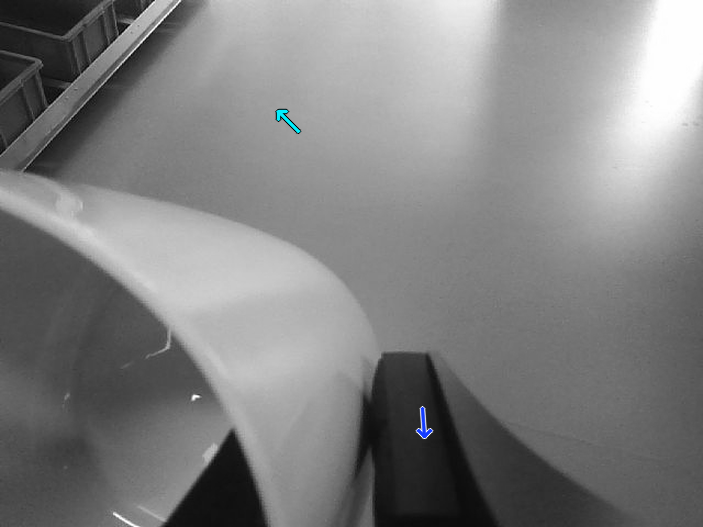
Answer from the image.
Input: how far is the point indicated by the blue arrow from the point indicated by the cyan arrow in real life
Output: 201.3 centimetres
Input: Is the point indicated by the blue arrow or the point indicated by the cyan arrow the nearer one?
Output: The point indicated by the blue arrow
